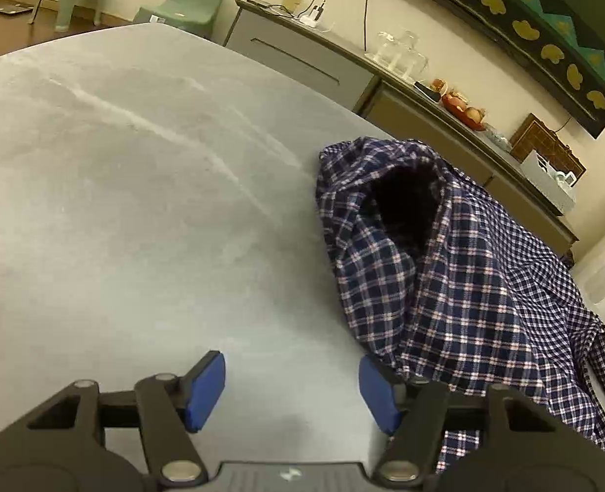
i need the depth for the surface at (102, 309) approx. 15.2 centimeters
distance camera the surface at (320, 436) approx. 16.1 centimeters
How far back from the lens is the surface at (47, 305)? approx. 13.6 centimeters
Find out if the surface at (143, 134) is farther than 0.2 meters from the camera yes
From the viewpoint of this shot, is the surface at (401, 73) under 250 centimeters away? yes
